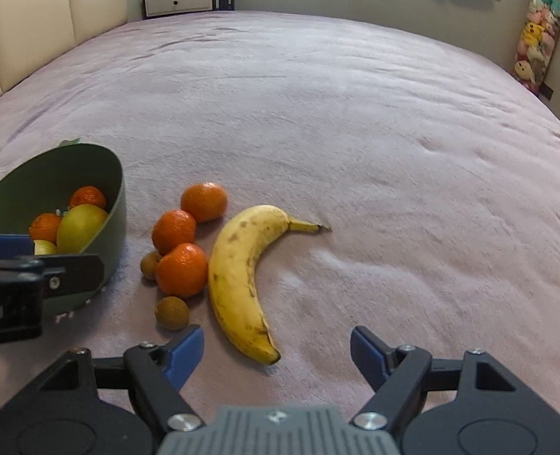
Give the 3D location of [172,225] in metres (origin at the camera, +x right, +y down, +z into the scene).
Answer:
(-0.095, -0.003, 0.270)

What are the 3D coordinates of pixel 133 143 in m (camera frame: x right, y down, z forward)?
(-0.215, -0.128, 0.422)

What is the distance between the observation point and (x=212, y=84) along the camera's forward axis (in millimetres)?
574

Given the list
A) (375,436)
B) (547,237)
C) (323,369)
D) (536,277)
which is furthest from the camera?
(547,237)

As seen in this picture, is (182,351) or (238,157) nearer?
(182,351)

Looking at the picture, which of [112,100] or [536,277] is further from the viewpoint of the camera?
[112,100]

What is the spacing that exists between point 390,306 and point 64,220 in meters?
0.301

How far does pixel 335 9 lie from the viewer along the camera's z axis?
1.735m

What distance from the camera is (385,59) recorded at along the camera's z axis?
750 mm

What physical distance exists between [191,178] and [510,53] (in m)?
2.484

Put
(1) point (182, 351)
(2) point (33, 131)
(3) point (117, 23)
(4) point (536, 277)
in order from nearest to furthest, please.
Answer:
1. (1) point (182, 351)
2. (4) point (536, 277)
3. (2) point (33, 131)
4. (3) point (117, 23)

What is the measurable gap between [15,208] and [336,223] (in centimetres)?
36.4

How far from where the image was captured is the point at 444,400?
17.7 centimetres

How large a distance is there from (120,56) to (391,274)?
98.7 cm

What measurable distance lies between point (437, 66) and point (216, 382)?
99.0 cm

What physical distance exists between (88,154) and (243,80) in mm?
388

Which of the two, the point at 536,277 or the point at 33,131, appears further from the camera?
the point at 33,131

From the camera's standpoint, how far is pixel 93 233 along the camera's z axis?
24.3 cm

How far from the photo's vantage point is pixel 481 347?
21.9 cm

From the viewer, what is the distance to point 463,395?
5.8cm

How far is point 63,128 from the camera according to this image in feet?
1.569

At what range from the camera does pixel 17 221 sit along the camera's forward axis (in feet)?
0.901

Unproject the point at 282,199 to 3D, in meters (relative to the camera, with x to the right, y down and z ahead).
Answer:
(0.003, -0.030, 0.337)
